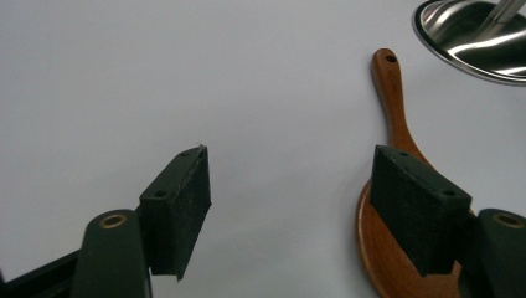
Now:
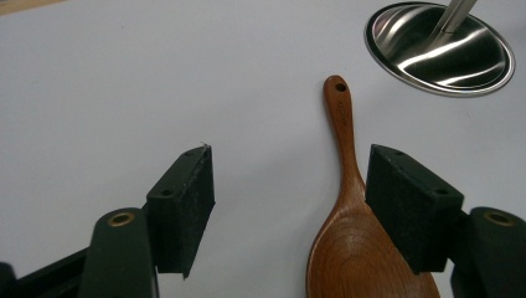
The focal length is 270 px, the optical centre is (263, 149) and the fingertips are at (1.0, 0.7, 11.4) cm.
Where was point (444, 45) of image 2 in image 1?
[496, 35]
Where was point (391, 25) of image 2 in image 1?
[440, 12]
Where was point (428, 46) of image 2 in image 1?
[480, 34]
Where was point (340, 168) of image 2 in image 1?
[389, 129]
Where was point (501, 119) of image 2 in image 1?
out of view
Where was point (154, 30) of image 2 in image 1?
out of view
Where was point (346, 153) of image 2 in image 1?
[397, 114]
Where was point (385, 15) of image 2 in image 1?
[434, 4]
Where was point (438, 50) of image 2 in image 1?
[490, 39]
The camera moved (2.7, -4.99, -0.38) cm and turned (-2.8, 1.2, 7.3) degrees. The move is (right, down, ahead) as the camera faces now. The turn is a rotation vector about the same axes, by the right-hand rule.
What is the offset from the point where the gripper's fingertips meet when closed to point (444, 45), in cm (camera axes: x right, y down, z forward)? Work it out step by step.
Same point in image 1: (496, 35)
Lens distortion: small
Corrected for the turn = (496, 35) rotated by (2.8, -1.2, -7.3) degrees = (475, -8)
Shift in y = -8 - 45 = -53 px
Pixels from centre = -8 - 149 = -157 px
Depth = (focal length × move down - pixels from centre × move ahead) / shift = (270 × (-4.99) - (-157) × (-0.38)) / (-53) = (-1347.3 - 59.66) / (-53) = -1406.96 / (-53) = 26.5 cm
Right of the camera ≈ 18.0 cm
Down from the camera ≈ -10.4 cm
Offset = (right, down, depth) - fingertips = (18.0, -10.4, 26.5) - (1.0, 0.7, 11.4) = (17.0, -11.1, 15.1) cm
Between the fingers? no
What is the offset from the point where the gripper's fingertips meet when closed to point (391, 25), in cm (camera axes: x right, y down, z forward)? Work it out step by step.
Same point in image 1: (440, 12)
Lens distortion: small
Corrected for the turn = (440, 12) rotated by (2.8, -1.2, -7.3) degrees = (417, -25)
Shift in y = -25 - 25 = -50 px
Pixels from centre = -25 - 149 = -174 px
Depth = (focal length × move down - pixels from centre × move ahead) / shift = (270 × (-4.99) - (-174) × (-0.38)) / (-50) = (-1347.3 - 66.12) / (-50) = -1413.42 / (-50) = 28.3 cm
Right of the camera = (x - centre x) × depth / focal length = (391 - 263) × 28.3 / 270 = 13.4 cm
Down from the camera = (y - centre y) × depth / focal length = (25 - 149) × 28.3 / 270 = -13.0 cm
Offset = (right, down, depth) - fingertips = (13.4, -13.0, 28.3) - (1.0, 0.7, 11.4) = (12.4, -13.7, 16.9) cm
Between the fingers? no
